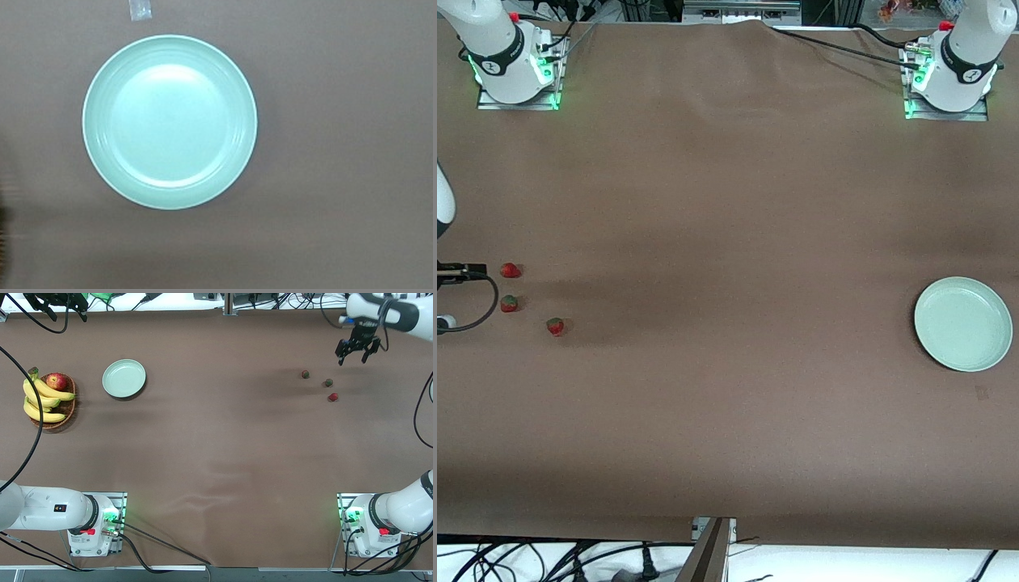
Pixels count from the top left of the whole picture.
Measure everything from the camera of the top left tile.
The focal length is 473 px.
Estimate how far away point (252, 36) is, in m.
0.544
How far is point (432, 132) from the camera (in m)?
0.549
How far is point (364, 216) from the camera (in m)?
0.563
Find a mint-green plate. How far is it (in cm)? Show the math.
Pixel: (172, 120)
Edge pixels: (169, 34), (169, 210)
Apparent size = 210 - 34 = 176 px
Physical size ≈ 19.9 cm
Depth = focal length · physical size / apparent size = 473 · 19.9 / 176 = 53.5 cm
